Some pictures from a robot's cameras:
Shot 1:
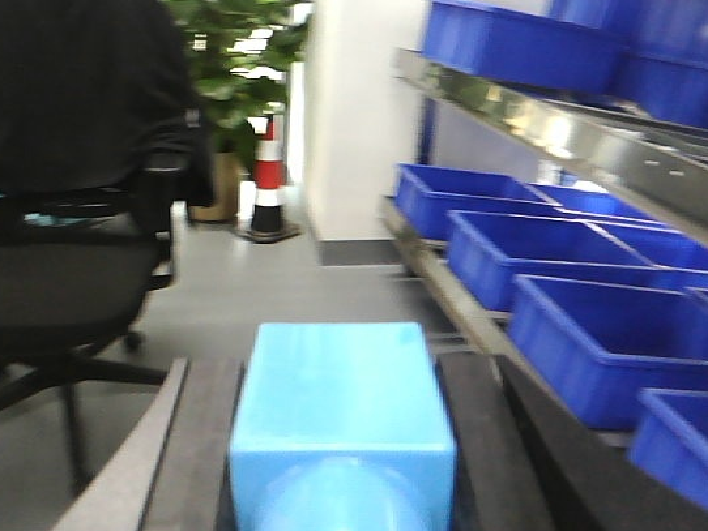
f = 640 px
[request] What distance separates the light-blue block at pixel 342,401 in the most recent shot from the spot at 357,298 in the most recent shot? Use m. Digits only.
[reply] 2.20
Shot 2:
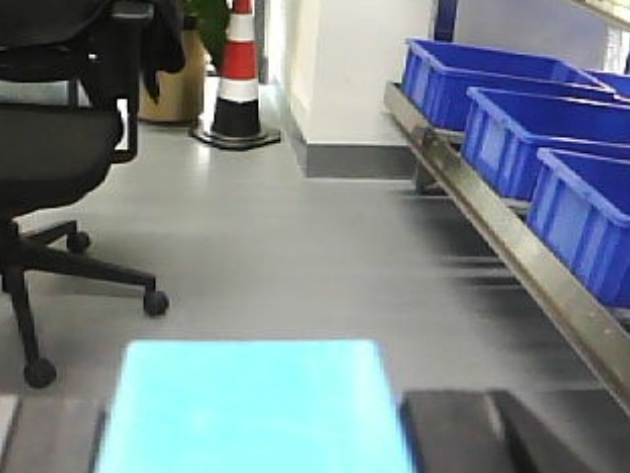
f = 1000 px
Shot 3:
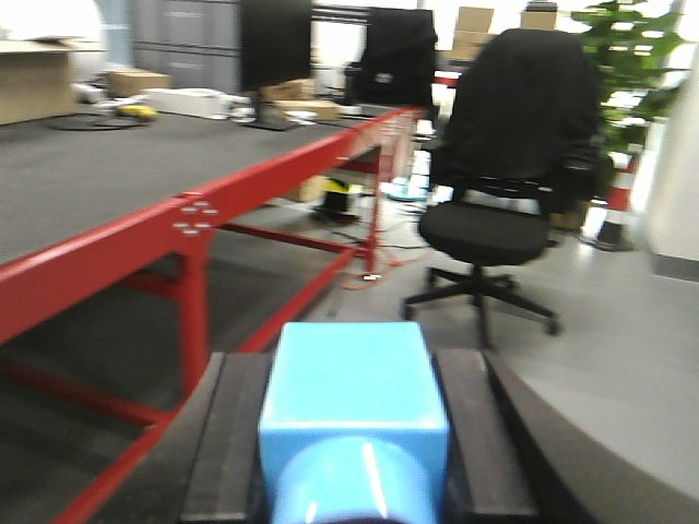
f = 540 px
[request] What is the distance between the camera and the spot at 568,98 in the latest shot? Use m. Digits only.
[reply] 2.06
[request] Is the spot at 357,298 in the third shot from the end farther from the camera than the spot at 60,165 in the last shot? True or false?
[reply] True
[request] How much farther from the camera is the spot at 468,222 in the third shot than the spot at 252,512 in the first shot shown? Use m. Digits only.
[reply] 1.95
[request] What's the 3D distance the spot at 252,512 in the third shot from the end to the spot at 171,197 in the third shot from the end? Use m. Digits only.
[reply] 1.45
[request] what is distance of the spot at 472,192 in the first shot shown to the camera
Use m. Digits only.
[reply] 2.22
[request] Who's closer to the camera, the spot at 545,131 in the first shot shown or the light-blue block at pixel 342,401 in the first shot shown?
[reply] light-blue block at pixel 342,401 in the first shot shown
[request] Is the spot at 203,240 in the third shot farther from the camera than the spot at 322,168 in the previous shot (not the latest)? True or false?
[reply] False
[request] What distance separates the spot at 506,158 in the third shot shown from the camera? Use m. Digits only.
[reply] 2.14
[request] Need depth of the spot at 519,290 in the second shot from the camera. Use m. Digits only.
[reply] 2.42
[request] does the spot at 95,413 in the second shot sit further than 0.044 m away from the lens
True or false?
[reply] True
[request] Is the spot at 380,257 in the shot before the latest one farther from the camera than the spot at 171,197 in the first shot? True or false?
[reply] True
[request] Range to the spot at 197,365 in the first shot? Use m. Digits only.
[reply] 0.11
